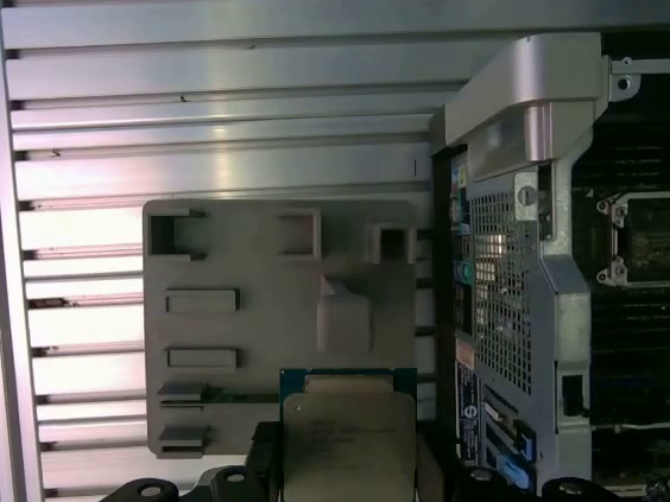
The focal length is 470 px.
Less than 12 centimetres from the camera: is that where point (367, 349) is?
no
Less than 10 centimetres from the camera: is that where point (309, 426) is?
no
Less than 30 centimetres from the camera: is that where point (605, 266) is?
no
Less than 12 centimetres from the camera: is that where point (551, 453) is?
no
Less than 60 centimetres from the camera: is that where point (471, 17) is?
yes
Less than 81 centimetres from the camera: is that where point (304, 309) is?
yes
